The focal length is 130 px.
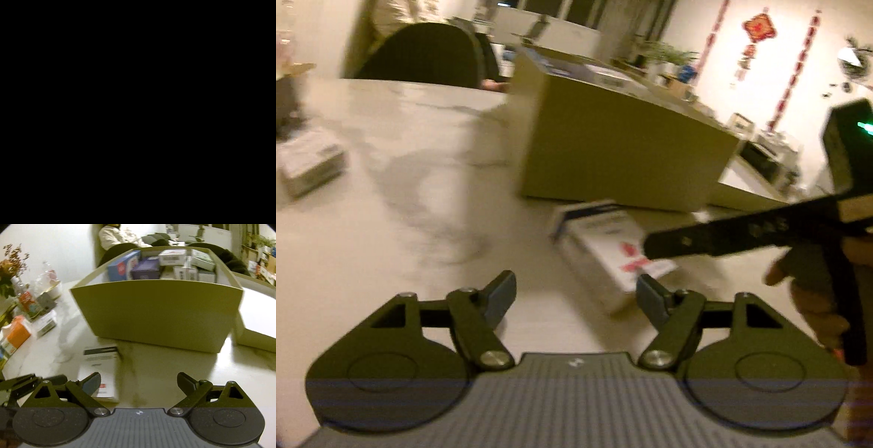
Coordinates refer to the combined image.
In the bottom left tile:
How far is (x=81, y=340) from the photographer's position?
25.7 cm

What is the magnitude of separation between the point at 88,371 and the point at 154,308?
0.404 ft

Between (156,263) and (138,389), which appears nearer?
(138,389)

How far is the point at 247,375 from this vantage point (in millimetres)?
147

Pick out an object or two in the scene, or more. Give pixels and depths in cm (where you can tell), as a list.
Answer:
- red label [102, 386]
- tan cardboard box [155, 315]: 16.1 cm
- orange carton [17, 332]

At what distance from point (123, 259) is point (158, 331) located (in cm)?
21.6

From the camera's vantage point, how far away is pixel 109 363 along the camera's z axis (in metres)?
0.171

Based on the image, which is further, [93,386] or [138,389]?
[138,389]

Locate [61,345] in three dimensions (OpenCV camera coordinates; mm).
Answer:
(-180, 4, 259)

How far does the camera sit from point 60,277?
698 mm

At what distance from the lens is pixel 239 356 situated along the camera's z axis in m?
0.171

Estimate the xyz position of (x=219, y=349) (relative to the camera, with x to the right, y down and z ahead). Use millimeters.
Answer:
(120, 8, 169)

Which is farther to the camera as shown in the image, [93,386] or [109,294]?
[109,294]

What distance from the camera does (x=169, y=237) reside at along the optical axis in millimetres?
2179

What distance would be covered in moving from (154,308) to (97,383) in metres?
0.107

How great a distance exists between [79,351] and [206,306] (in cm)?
23.1

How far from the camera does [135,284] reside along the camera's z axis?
0.436 ft

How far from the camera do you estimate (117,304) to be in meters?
0.165
